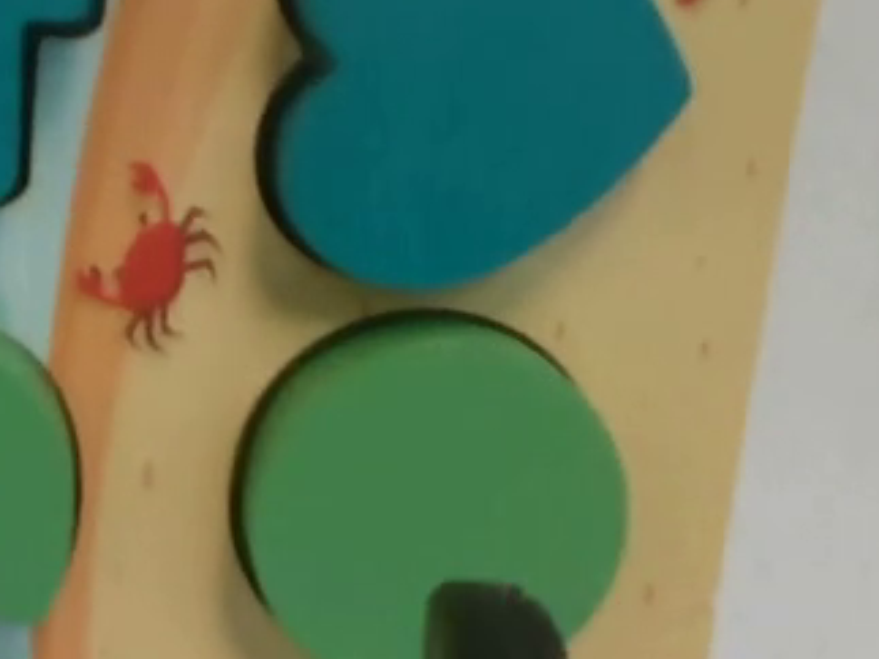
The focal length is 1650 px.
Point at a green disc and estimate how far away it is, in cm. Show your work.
Position in the image: (425, 496)
Endpoints: (244, 566), (603, 424)
Apparent size = √((603 − 244)² + (566 − 424)²) = 386 px
Physical size ≈ 3.3 cm
Distance from the camera = focal length × physical size ÷ apparent size = 1650 × 3.3 ÷ 386 = 14.1 cm
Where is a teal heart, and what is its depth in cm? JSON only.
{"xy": [466, 55], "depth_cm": 13.2}
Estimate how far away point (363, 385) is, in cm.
13.8
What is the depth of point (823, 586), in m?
0.157
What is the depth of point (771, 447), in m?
0.152
